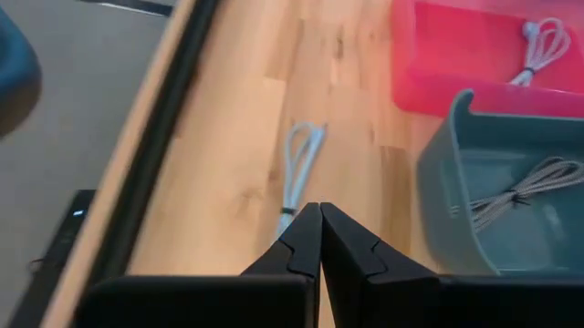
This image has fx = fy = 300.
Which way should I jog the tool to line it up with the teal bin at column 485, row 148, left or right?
right
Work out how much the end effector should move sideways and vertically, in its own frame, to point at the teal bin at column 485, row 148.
right: 179 mm, down: 26 mm
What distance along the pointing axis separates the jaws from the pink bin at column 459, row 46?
approx. 276 mm
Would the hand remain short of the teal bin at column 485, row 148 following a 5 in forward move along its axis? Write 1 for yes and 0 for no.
1
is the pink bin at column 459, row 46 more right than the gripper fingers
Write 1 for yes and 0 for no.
1
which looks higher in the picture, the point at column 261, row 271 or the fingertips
the fingertips
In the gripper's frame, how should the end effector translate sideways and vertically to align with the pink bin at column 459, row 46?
right: 183 mm, up: 71 mm
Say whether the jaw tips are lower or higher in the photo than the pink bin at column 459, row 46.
lower
